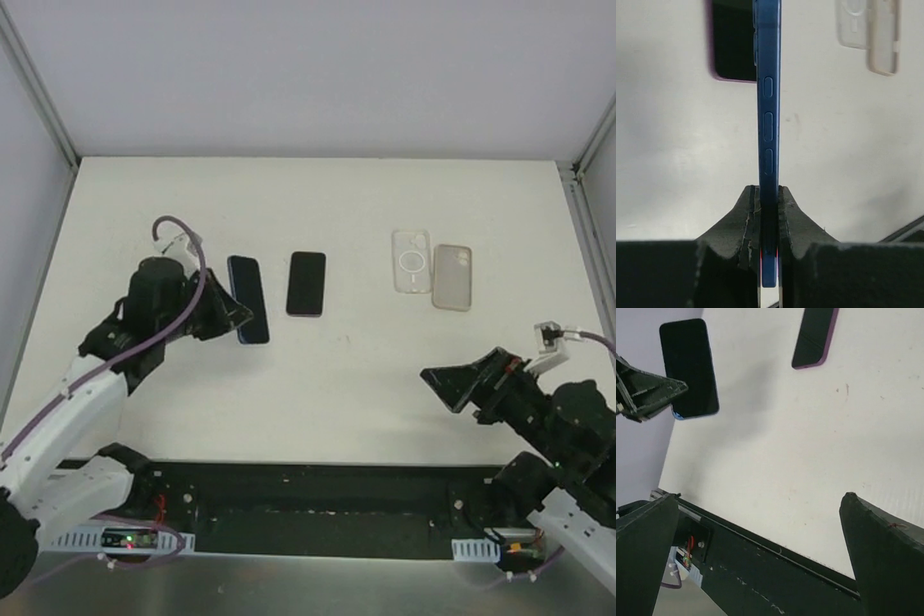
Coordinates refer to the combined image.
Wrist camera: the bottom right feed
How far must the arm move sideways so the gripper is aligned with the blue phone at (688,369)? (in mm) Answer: Left by 107 mm.
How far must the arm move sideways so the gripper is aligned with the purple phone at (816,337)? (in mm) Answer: Right by 85 mm.
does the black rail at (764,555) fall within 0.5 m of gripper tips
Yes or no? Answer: Yes.
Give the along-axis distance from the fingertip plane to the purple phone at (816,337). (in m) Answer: 0.347 m.
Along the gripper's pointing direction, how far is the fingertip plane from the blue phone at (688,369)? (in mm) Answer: 287 mm.
